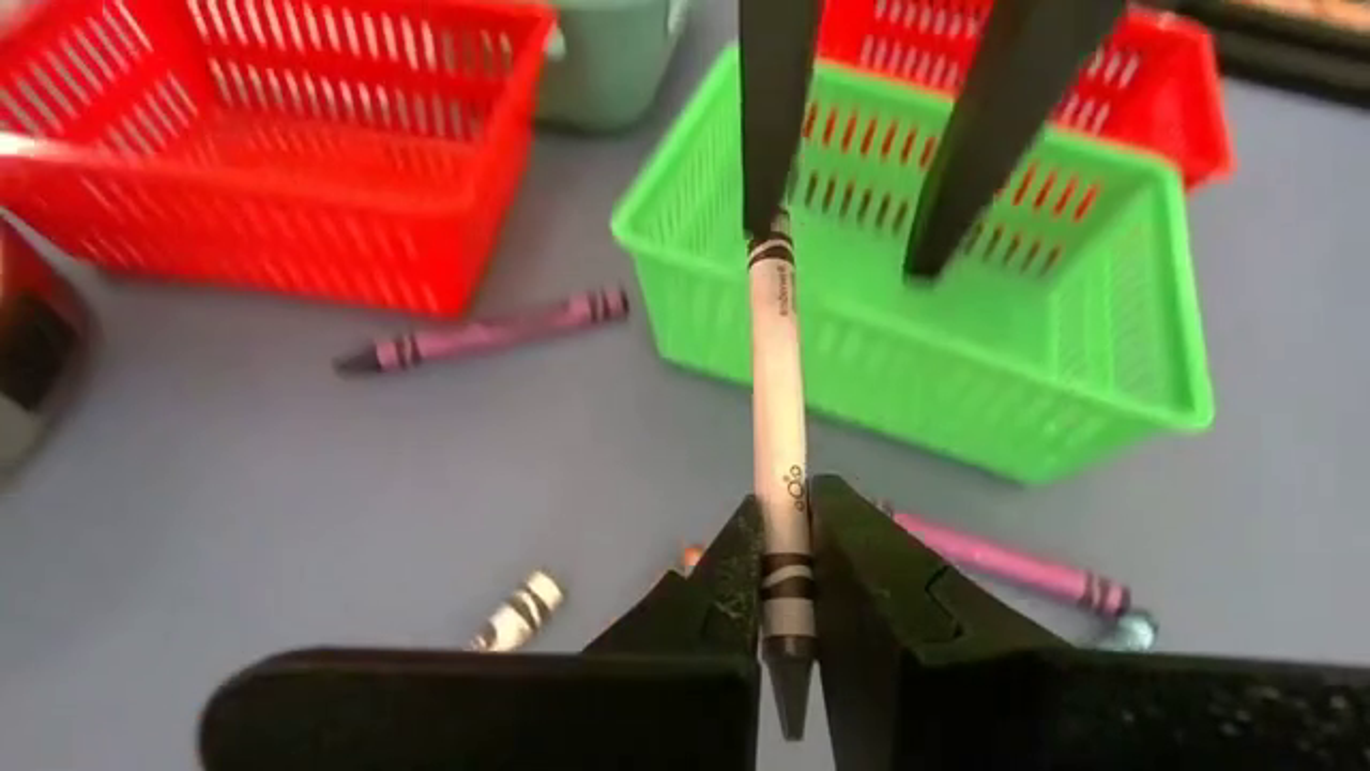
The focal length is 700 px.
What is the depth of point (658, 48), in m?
0.27
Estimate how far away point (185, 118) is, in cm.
25.6
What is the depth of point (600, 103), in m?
0.27
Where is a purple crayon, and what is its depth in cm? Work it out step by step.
Pixel: (591, 309)
Edge pixels: (337, 368), (627, 301)
Apparent size = sqrt((627 - 337)**2 + (368 - 301)**2) = 298 px
Physical size ~ 9.0 cm
Distance = focal length * physical size / apparent size = 700 * 9.0 / 298 = 21.1 cm
